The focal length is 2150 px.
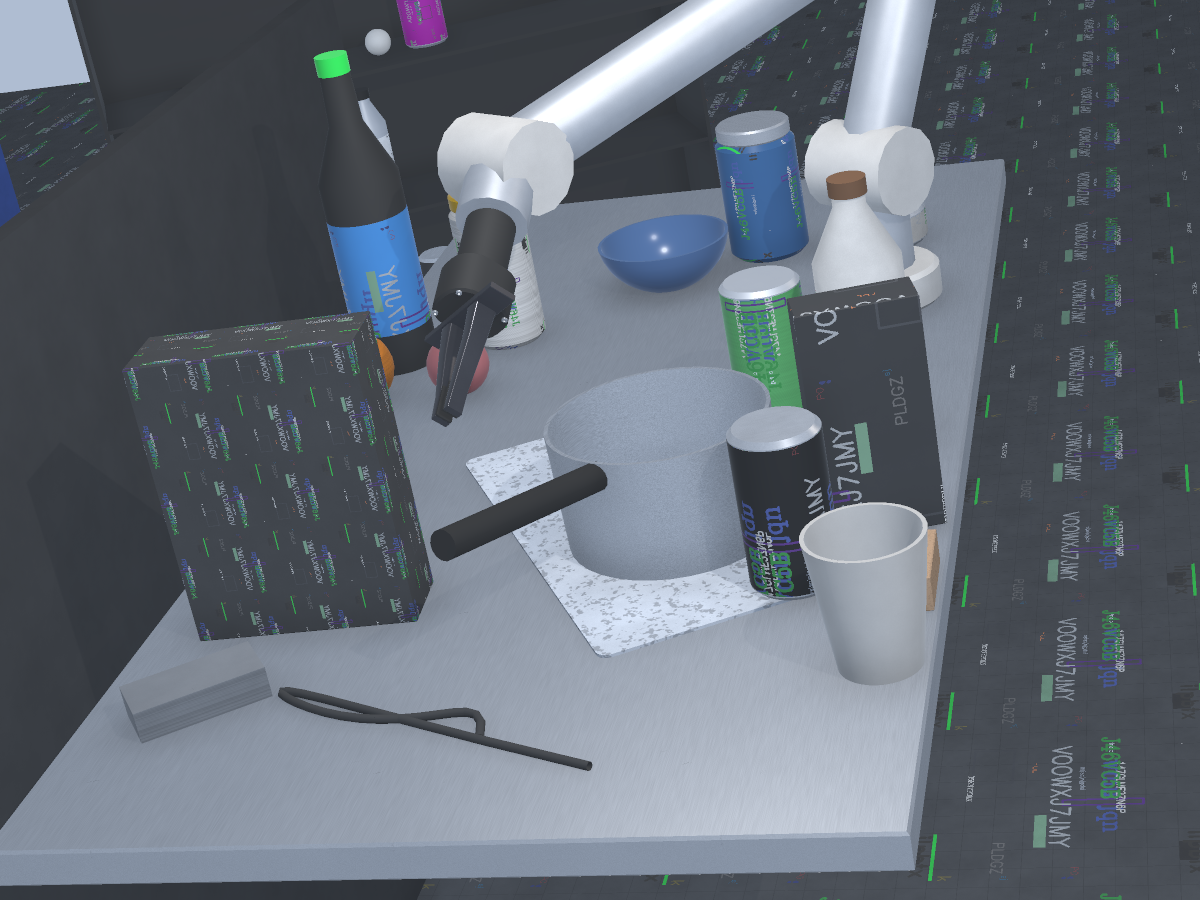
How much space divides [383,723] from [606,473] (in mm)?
240

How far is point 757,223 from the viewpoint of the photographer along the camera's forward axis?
210.8cm

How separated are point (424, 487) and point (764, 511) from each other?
40.9 centimetres

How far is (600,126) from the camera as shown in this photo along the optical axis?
5.938 feet

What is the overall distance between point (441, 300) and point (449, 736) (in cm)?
42.0

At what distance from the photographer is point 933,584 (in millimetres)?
1454

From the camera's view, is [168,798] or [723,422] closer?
[168,798]

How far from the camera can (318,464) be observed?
152.4 cm

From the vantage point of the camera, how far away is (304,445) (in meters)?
1.52

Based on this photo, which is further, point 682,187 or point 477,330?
point 682,187

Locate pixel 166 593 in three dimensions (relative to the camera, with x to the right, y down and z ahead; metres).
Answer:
(-0.383, 0.127, 1.903)

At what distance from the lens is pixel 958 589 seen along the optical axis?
2.87 m

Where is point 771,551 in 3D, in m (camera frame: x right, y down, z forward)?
(0.118, 0.070, 1.479)

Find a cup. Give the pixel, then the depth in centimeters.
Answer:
(871, 591), 134.1 centimeters

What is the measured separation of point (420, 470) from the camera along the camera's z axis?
1817 millimetres

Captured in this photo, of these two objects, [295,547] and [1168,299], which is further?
[1168,299]

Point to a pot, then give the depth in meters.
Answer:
[636,499], 1.530 meters

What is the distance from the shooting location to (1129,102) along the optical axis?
183.38 inches

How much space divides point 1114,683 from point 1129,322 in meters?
1.13
